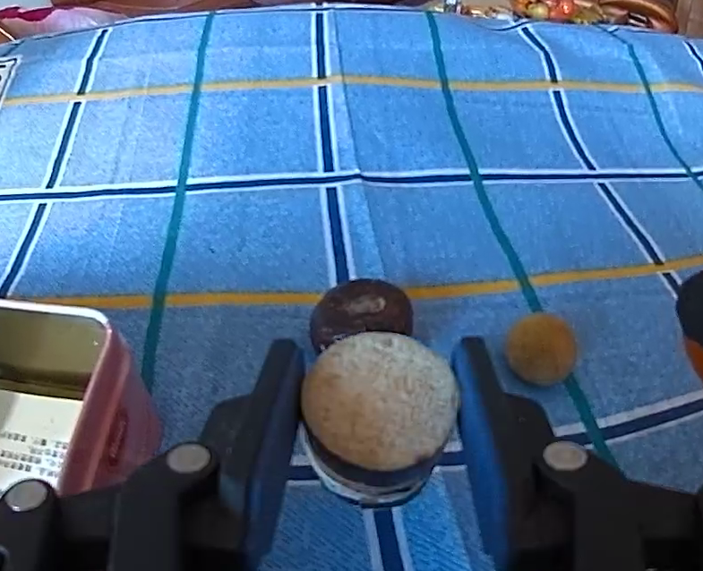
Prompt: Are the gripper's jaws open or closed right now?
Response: Closed around an object

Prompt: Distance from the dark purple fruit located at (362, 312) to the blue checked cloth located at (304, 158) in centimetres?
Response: Close to 12.5 cm.

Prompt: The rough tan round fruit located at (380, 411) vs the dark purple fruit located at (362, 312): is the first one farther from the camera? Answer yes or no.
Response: No

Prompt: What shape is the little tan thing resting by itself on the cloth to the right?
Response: Round

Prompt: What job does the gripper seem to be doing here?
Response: Picking up a tan object

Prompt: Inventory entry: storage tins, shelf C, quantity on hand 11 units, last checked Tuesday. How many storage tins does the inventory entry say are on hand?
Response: The entry lists 11 units on hand.

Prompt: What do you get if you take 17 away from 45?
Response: Taking 17 away from 45 leaves 28.

